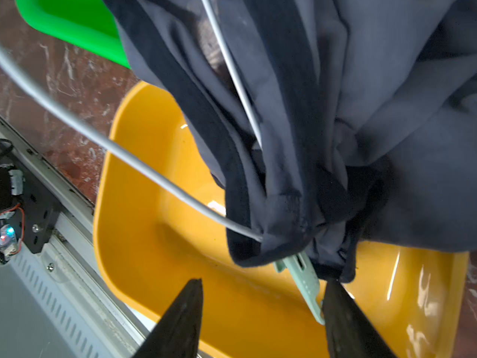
Determine the left-right offset of the teal clothespin at (302, 277) from the fingertips. Measure in m. Format: JSON Count right as positive.
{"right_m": 0.023}
How far off is the teal clothespin at (302, 277) from whoever took this picture, in m? Format: JSON
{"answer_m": 0.149}
